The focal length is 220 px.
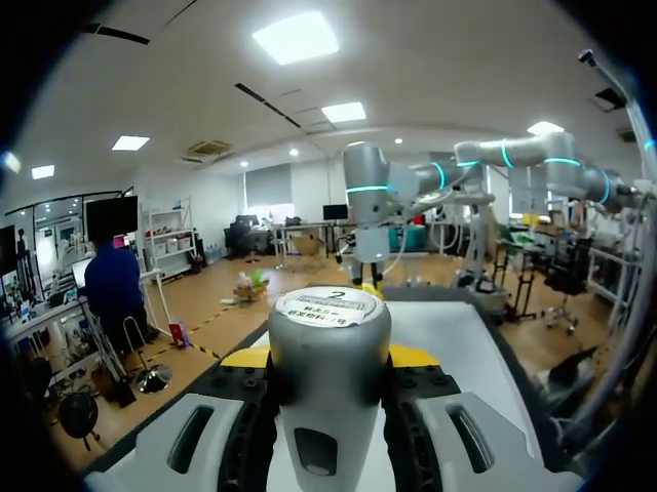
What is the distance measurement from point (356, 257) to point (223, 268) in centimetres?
468.3

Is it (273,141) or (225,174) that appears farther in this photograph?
(225,174)

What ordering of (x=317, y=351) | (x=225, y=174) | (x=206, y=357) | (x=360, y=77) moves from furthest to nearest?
(x=225, y=174)
(x=360, y=77)
(x=206, y=357)
(x=317, y=351)

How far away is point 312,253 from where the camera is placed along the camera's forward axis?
3775 millimetres

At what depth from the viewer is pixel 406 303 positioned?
2.209 feet

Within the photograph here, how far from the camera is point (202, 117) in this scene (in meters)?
2.188

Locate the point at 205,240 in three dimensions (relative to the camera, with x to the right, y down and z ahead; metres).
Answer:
(-3.202, -0.342, 4.770)

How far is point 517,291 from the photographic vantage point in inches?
60.42

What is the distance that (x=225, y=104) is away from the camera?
6.672ft

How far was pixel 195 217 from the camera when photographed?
4452 millimetres

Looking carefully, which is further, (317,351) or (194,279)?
(194,279)

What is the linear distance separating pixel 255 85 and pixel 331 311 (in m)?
2.737

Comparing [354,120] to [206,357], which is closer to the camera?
[206,357]

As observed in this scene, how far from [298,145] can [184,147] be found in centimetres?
233.2

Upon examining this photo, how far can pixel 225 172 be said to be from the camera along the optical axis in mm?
5052

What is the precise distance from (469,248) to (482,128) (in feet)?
9.262

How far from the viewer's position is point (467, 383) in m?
0.294

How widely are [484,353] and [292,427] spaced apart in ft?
1.581

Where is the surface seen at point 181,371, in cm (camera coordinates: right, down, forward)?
(-120.9, 93.3, 121.6)

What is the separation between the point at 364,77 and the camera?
1.852 m

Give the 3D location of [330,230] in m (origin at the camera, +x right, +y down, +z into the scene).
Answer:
(-0.092, -0.578, 5.239)

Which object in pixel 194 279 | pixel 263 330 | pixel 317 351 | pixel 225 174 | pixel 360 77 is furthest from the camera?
pixel 225 174

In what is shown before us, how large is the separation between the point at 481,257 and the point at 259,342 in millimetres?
2282
